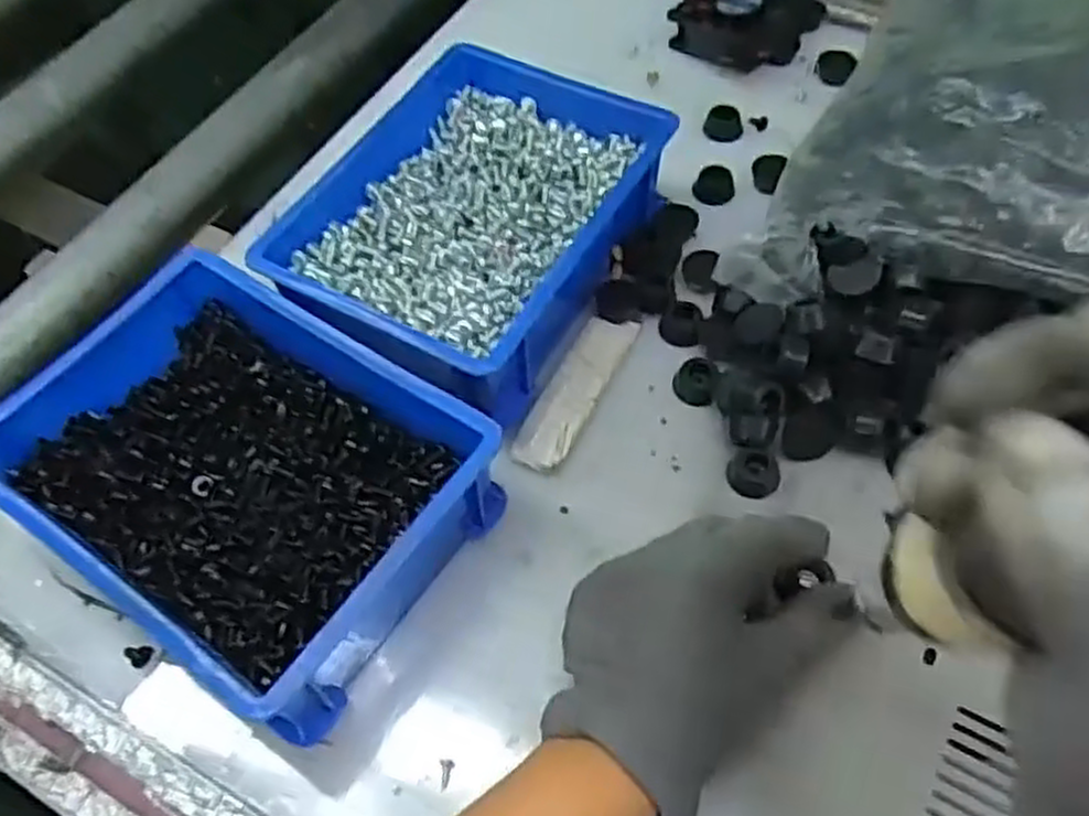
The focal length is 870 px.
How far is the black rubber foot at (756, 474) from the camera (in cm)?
41.4
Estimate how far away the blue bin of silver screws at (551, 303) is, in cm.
46.3
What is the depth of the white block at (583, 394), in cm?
44.4
